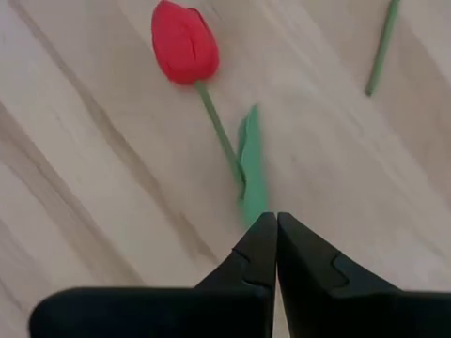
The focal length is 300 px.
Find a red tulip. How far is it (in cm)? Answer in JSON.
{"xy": [185, 47], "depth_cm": 15.9}
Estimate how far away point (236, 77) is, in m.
0.188
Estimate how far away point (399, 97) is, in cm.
19.1
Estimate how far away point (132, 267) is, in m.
0.191
